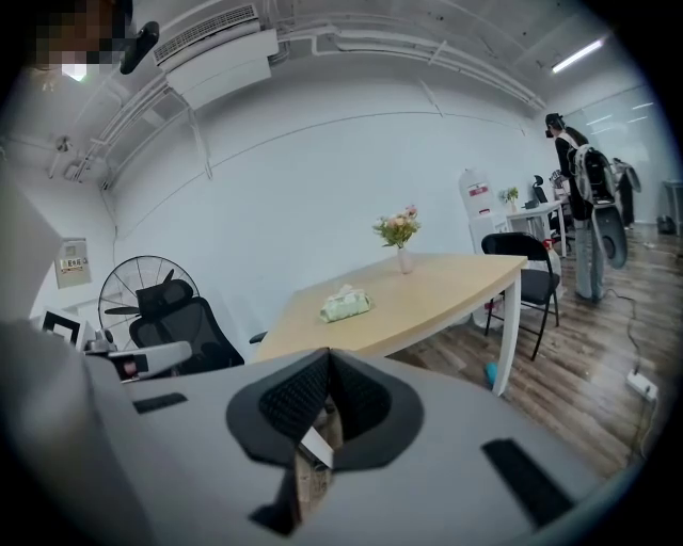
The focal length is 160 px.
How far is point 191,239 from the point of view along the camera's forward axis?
1.201 meters

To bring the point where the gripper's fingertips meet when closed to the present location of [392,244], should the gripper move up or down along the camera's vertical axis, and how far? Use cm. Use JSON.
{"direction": "up", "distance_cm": 18.7}

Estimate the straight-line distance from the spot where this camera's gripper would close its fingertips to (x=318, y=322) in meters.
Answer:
0.466

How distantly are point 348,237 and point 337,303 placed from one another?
0.892 metres

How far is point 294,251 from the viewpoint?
1287 mm

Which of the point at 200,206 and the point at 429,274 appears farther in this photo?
the point at 200,206

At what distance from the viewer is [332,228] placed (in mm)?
1287

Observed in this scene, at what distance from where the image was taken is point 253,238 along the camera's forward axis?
1.251 meters

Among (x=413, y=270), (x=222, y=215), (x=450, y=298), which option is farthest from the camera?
(x=222, y=215)

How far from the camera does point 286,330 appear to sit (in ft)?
1.904

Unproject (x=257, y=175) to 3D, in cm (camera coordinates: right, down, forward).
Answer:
(-66.6, -83.6, 119.1)

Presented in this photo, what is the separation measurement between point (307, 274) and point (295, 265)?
0.132m

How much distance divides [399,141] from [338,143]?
1.964ft

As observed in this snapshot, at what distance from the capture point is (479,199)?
3.857ft

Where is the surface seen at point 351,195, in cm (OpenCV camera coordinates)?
(13.7, -64.1, 126.8)

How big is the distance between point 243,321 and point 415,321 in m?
1.452

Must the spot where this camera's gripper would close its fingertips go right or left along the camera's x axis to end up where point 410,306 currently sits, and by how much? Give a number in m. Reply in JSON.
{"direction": "right", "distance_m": 0.224}

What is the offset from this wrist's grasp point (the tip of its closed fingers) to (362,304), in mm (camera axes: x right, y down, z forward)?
(92, 48, 390)

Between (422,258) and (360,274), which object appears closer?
(422,258)

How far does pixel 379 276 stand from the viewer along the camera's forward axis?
872mm

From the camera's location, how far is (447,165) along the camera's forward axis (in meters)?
1.297

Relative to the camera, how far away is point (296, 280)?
1316 mm

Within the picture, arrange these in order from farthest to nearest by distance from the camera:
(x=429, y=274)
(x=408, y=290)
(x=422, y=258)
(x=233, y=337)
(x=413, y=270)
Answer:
(x=233, y=337), (x=422, y=258), (x=413, y=270), (x=429, y=274), (x=408, y=290)

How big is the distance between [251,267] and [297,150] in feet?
3.563

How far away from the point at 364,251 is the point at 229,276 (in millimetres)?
1187

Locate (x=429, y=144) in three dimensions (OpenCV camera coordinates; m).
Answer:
(0.967, -1.314, 1.259)

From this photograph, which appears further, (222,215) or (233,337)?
(233,337)
